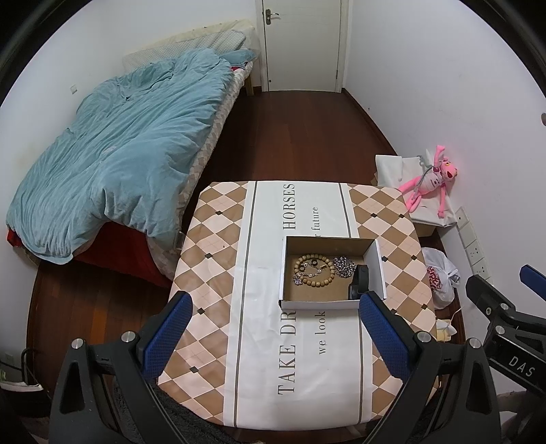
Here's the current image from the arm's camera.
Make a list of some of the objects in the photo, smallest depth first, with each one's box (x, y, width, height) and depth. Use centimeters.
1. white cardboard box: [279, 236, 107, 74], 38.1 cm
2. wooden bead bracelet: [293, 254, 42, 33], 39.8 cm
3. silver chain: [332, 256, 24, 22], 40.8 cm
4. white plastic bag: [422, 247, 38, 62], 62.7 cm
5. pink panther plush toy: [398, 145, 60, 73], 68.0 cm

